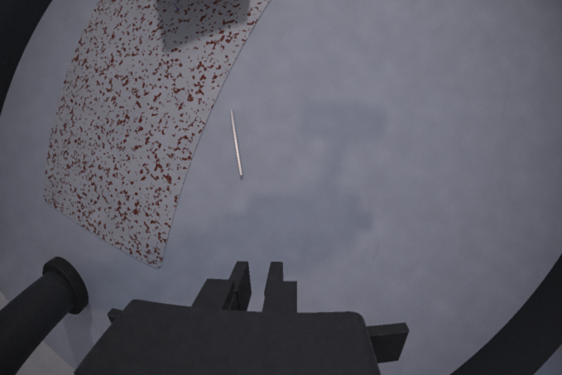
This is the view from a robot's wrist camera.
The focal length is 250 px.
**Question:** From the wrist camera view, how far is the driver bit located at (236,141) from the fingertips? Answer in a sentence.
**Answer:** The Euclidean distance from the gripper fingertips to the driver bit located at (236,141) is 12.6 cm.

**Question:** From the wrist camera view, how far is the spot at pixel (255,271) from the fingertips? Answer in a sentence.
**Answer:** The Euclidean distance from the gripper fingertips to the spot at pixel (255,271) is 11.3 cm.

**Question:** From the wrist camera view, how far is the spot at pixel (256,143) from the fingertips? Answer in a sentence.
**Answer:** The Euclidean distance from the gripper fingertips to the spot at pixel (256,143) is 12.4 cm.

